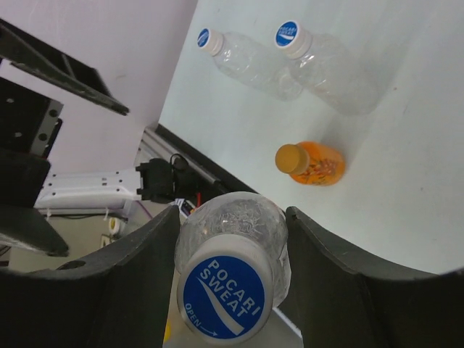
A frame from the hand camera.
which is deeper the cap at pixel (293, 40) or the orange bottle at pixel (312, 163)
It would be the orange bottle.
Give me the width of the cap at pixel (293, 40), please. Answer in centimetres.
Looks like 3.6 cm.
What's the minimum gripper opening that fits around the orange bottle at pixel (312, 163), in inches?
Maybe 2.3 in.
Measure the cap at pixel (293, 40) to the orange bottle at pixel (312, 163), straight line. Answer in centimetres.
Best guess: 16.6 cm.
